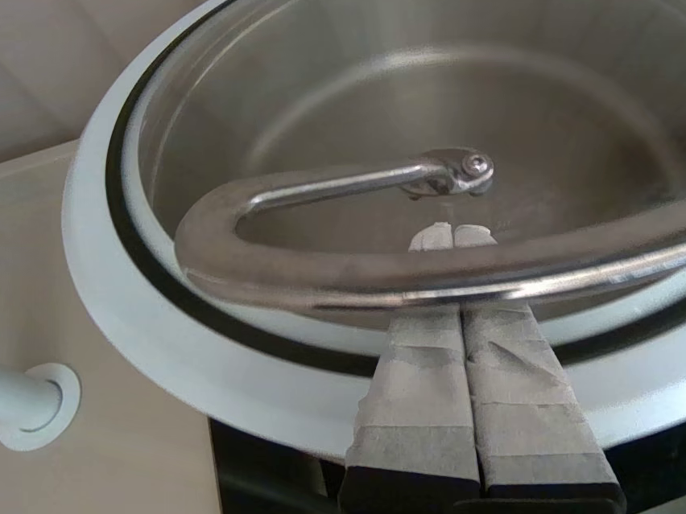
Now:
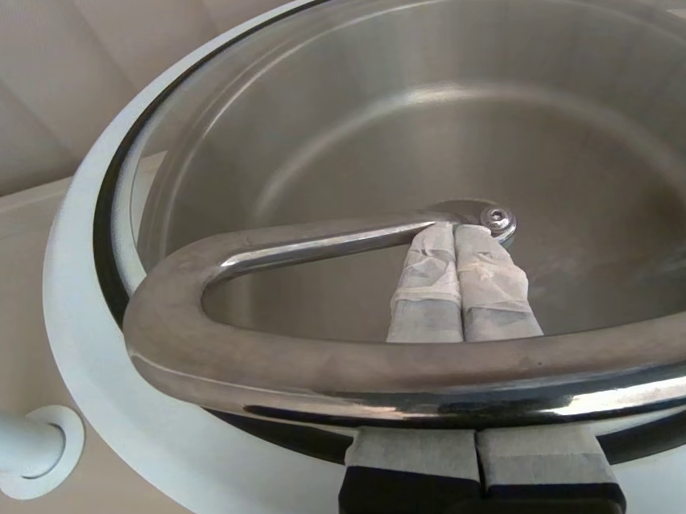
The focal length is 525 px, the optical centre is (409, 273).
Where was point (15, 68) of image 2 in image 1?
[2, 36]
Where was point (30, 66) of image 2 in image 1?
[17, 34]
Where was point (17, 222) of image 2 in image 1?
[8, 191]
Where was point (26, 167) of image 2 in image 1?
[16, 137]
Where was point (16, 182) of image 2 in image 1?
[6, 152]
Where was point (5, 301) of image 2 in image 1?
out of view
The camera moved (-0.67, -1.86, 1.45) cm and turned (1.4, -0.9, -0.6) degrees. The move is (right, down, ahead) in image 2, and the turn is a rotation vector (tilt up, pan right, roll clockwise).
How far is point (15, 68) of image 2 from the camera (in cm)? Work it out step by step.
Same point in image 1: (2, 36)
Lens distortion: small
Corrected for the turn = (2, 36) rotated by (-1.4, 0.9, 0.6) degrees = (22, 50)
Disparity in y = 50 - 68 = -18 px
Pixels from centre = 50 - 273 = -223 px
Depth = (focal length * move down - pixels from centre * move ahead) / disparity = (525 * (-1.86) - (-223) * 1.45) / (-18) = (-976.5 - (-323.35)) / (-18) = -653.15 / (-18) = 36.3 cm
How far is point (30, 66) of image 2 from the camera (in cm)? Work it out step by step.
Same point in image 1: (17, 34)
Lens distortion: small
Corrected for the turn = (17, 34) rotated by (-1.4, 0.9, 0.6) degrees = (36, 48)
Disparity in y = 48 - 66 = -18 px
Pixels from centre = 48 - 273 = -225 px
Depth = (focal length * move down - pixels from centre * move ahead) / disparity = (525 * (-1.86) - (-225) * 1.45) / (-18) = (-976.5 - (-326.25)) / (-18) = -650.25 / (-18) = 36.1 cm
